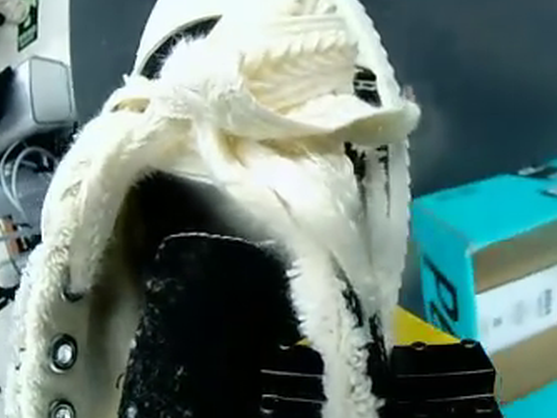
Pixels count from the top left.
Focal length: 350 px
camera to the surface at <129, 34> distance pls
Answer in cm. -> approximately 35.8 centimetres
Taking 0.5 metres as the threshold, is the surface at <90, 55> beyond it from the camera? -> no
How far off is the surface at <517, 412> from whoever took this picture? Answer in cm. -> approximately 39.9 centimetres
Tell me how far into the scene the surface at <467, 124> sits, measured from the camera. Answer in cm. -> approximately 34.4 centimetres
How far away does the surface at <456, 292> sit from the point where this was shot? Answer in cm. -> approximately 25.9 centimetres
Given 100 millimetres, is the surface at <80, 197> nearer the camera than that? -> yes
